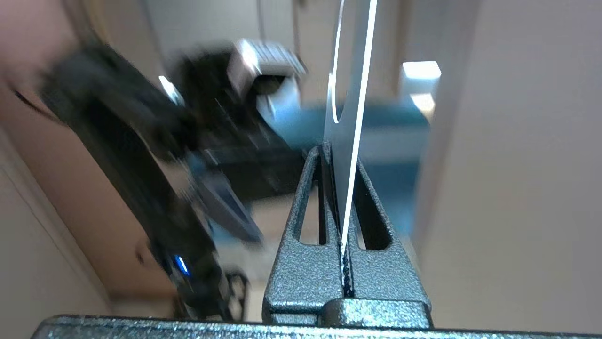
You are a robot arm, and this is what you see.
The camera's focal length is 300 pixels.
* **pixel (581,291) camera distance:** 36 centimeters
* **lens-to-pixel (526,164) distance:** 47 centimeters
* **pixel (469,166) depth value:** 70 centimeters
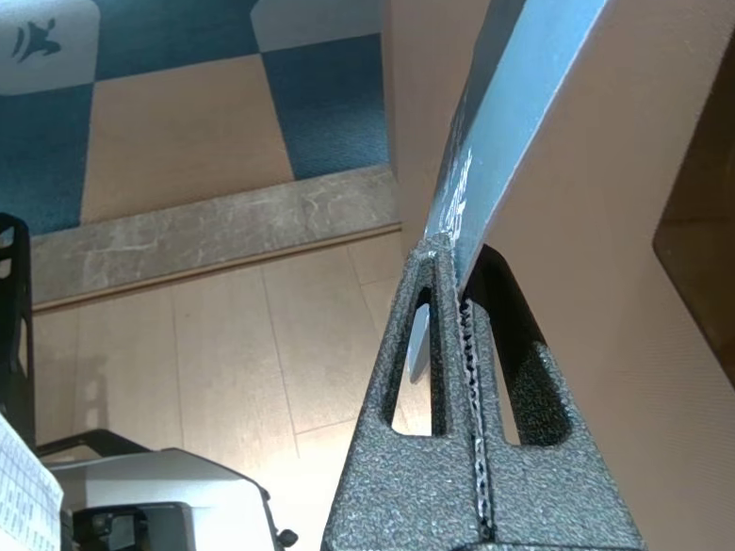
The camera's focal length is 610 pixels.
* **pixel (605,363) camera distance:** 29 centimeters
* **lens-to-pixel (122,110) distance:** 185 centimeters
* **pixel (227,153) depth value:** 168 centimeters
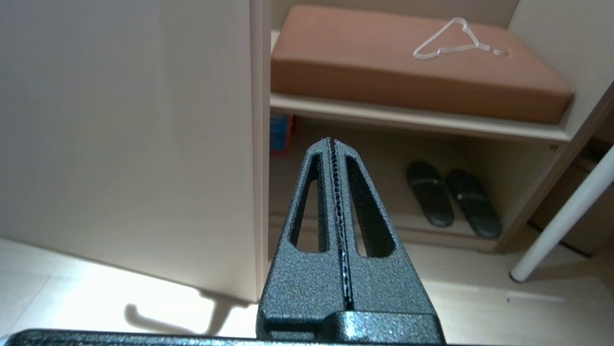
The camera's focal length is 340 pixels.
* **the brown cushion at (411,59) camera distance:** 80 centimeters
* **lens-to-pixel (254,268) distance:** 74 centimeters
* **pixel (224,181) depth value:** 59 centimeters
